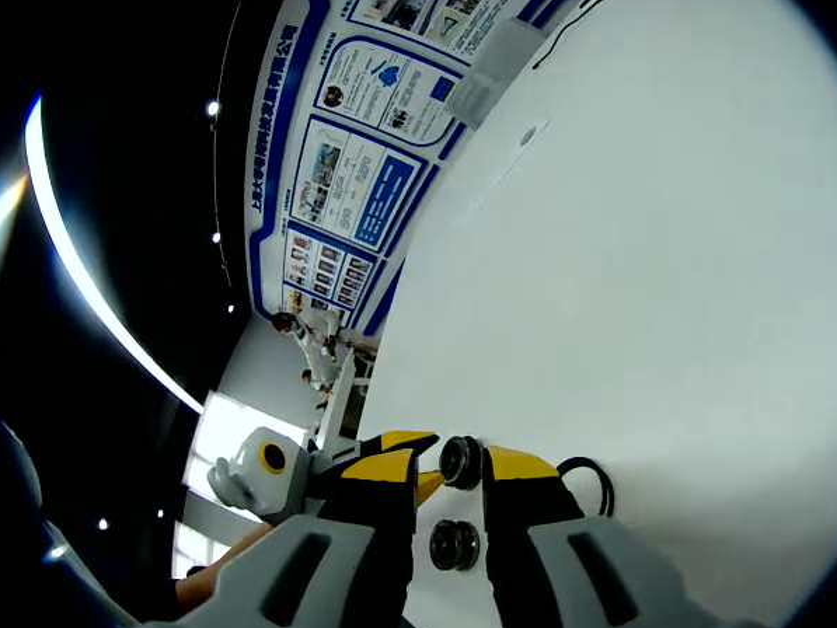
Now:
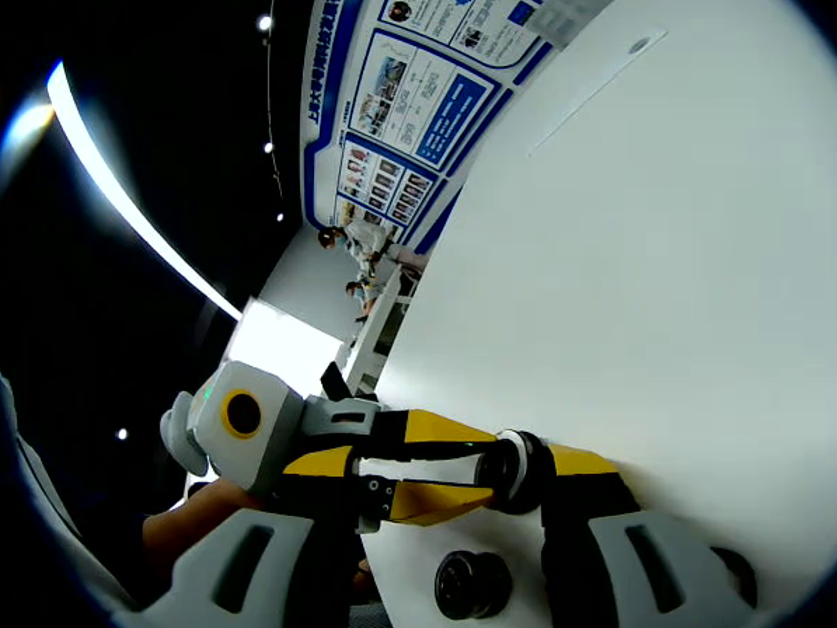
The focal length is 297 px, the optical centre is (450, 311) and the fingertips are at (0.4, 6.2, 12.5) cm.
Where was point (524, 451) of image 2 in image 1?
[466, 448]
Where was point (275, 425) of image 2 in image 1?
[295, 466]
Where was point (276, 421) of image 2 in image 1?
[295, 463]
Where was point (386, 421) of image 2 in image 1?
[368, 445]
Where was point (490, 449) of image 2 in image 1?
[447, 447]
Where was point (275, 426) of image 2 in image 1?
[295, 467]
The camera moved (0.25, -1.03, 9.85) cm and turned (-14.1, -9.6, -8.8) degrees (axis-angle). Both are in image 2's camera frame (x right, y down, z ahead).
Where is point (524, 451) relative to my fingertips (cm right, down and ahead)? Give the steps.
In image 1: (466, 448)
Lens distortion: significant, but it mostly cancels in the depth
Corrected for the turn = (466, 448) rotated by (14.1, 9.6, 8.8) degrees = (499, 373)
Parallax in y = 373 - 451 = -78 px
Pixels from centre = 373 - 311 = 62 px
Depth = (focal length * move down - pixels from centre * move ahead) / parallax = (297 * (-1.03) - 62 * 9.85) / (-78) = (-305.91 - 610.7) / (-78) = -916.61 / (-78) = 11.8 cm
Right of the camera ~ 3.2 cm
Down from the camera ~ 6.2 cm
Offset = (right, down, depth) - fingertips = (3.2, 6.2, 11.8) - (0.4, 6.2, 12.5) = (2.8, 0.0, -0.7) cm
Is that point where the fingertips would close? maybe
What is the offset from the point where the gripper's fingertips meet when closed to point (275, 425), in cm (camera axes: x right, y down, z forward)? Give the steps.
In image 1: (295, 466)
Lens distortion: too large to triangulate
Depth by eye ~ 14.2 cm
Right of the camera ~ -10.2 cm
Down from the camera ~ 6.6 cm
Offset = (right, down, depth) - fingertips = (-10.2, 6.6, 14.2) - (0.4, 6.2, 12.5) = (-10.6, 0.4, 1.7) cm
Is that point where the fingertips would close? no
